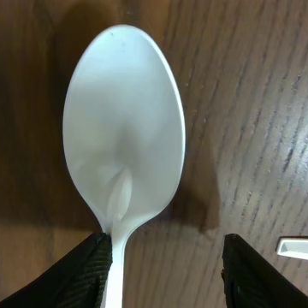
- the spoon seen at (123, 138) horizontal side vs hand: left
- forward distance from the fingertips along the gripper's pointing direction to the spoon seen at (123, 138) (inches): 0.4
